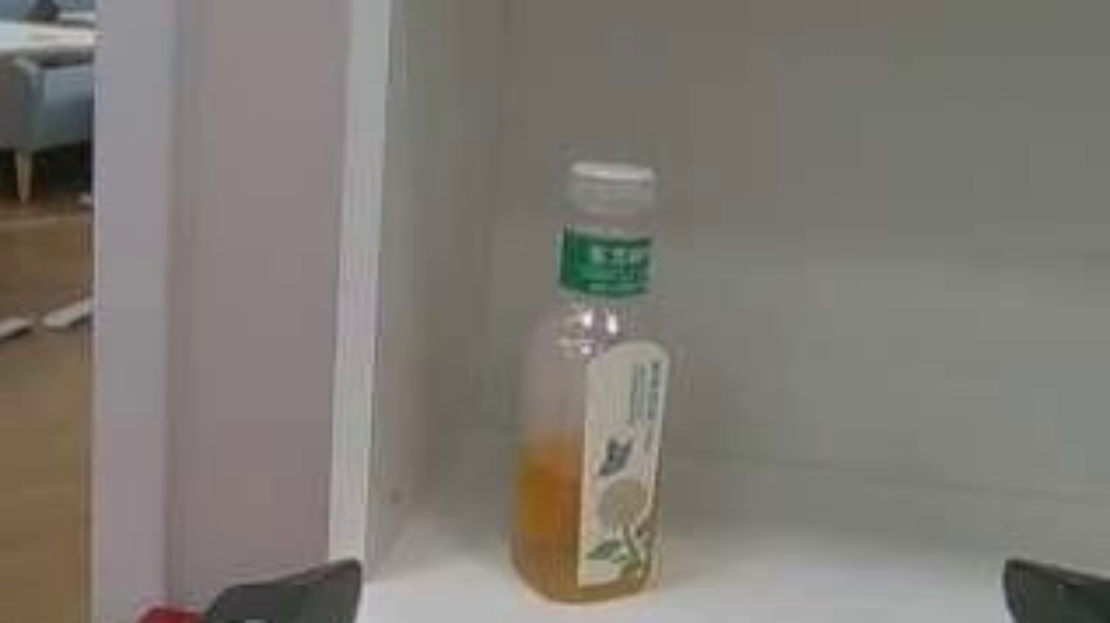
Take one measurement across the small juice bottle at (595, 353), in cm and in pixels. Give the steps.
Real size ~ 20.5 cm
Edge pixels: (578, 601), (609, 165)
Size in pixels = sqrt((609 - 578)**2 + (601 - 165)**2) = 437 px
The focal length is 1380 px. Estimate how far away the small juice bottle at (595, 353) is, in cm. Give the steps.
Depth = focal length * real size / size in pixels = 1380 * 20.5 / 437 = 64.7 cm
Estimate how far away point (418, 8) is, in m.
0.64
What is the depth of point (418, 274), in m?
0.69
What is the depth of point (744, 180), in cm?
82.8
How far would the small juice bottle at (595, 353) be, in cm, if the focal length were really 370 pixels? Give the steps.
Depth = focal length * real size / size in pixels = 370 * 20.5 / 437 = 17.4 cm
